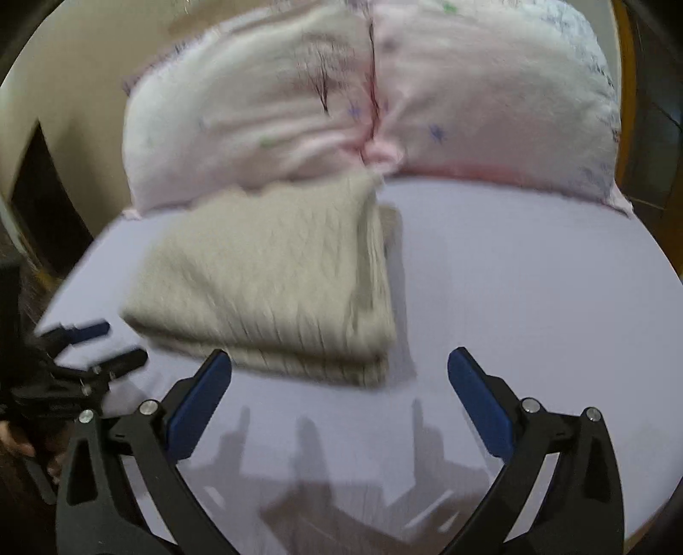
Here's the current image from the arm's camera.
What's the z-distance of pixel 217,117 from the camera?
30.8 cm
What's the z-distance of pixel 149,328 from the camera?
19.6 cm
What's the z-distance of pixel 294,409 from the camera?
15.4 cm
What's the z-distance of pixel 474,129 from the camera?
26.2 cm
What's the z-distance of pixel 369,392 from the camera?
15.5 cm
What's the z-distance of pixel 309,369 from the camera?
17.2 cm
